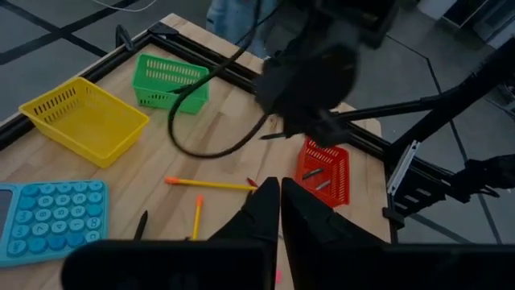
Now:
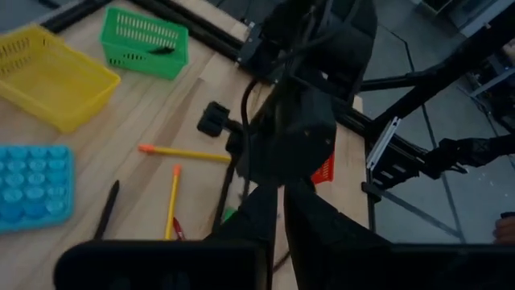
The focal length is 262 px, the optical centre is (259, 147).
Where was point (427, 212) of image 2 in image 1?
[464, 236]
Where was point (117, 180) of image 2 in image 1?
[146, 211]
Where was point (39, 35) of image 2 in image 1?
[83, 83]
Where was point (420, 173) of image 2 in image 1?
[446, 197]
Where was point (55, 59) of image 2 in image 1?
[95, 103]
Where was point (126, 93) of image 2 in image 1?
[154, 129]
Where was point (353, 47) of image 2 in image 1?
moved
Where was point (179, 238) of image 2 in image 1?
hidden
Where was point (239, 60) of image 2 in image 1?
[255, 92]
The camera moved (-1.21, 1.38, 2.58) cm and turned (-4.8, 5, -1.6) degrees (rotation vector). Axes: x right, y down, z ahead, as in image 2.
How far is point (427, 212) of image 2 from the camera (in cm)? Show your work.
Match in image 1: (464, 236)
Lens distortion: small
Corrected for the turn = (464, 236) rotated by (4.8, -5, 1.6) degrees = (423, 213)
Shift in x = 423 - 427 = -4 px, too small to triangulate
Depth by eye ≈ 222.9 cm
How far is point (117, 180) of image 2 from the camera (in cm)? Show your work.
Match in image 1: (146, 211)
Lens distortion: small
Corrected for the turn = (146, 211) rotated by (4.8, -5, 1.6) degrees = (118, 187)
Shift in y = 187 - 180 = 7 px, too small to triangulate
Depth by eye ≈ 38.2 cm
